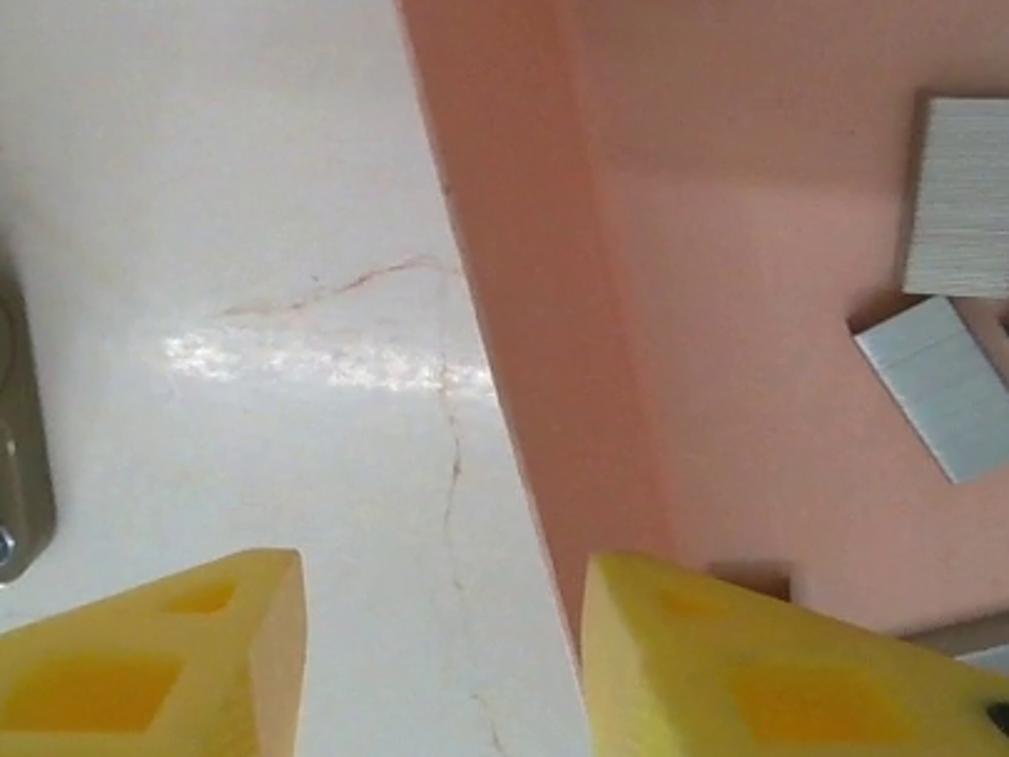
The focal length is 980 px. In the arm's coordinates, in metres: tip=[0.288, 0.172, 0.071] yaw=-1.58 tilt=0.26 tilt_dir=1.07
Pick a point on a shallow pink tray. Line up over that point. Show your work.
Shallow pink tray: at (499, 123)
Where the gripper would land: (530, 352)
Error right in the image: about -0.001 m
Error up in the image: about 0.040 m
Image right, in the arm's axes = (cos(yaw), sin(yaw)) = (cos(-1.58), sin(-1.58)) = (-0.009, -1.000)
Image up, in the arm's axes = (-sin(yaw), cos(yaw)) = (1.000, -0.009)
Move = error right * image right + error up * image up = -0.001 * (-0.009, -1.000) + 0.040 * (1.000, -0.009) = (0.040, 0.001) m
Target = tip + move = (0.288, 0.172) + (0.040, 0.001) = (0.328, 0.173) m
Length of the move = sqrt(0.040^2 + 0.001^2) = 0.040 m
Lined up before the move (within 0.02 m)? 0.040 >= 0.02, so no
